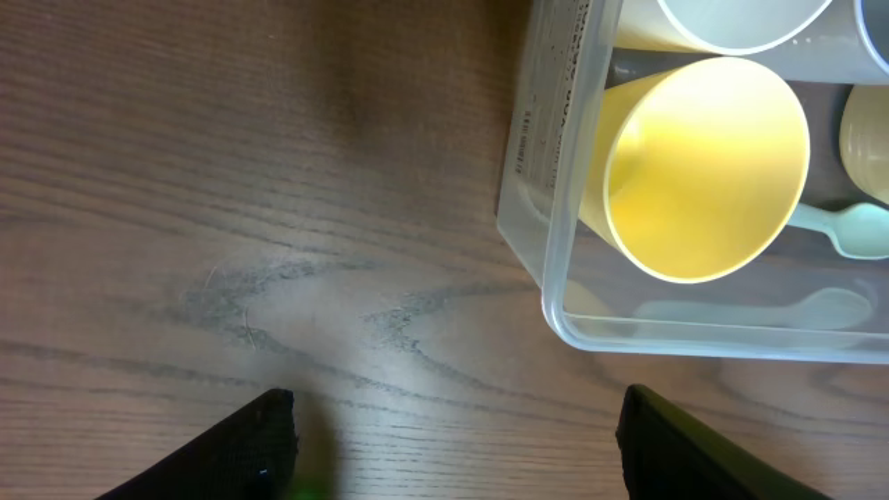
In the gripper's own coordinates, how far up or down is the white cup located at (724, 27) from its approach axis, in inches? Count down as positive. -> -2.9
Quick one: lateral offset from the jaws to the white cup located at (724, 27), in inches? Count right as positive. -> +3.4
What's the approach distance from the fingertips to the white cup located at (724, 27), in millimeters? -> 86
